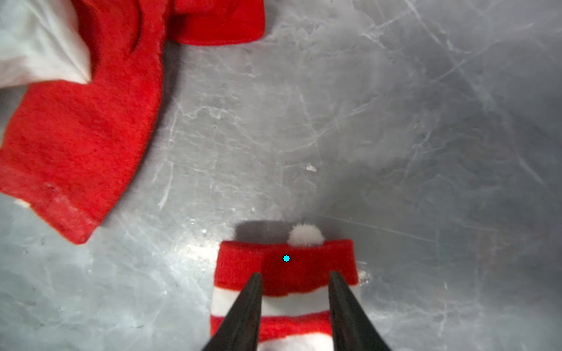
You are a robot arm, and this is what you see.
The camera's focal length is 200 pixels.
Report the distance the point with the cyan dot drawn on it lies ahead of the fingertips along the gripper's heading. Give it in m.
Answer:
About 0.010 meters
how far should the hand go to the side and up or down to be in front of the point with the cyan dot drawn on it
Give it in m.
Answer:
Left: 0.003 meters, up: 0.005 meters
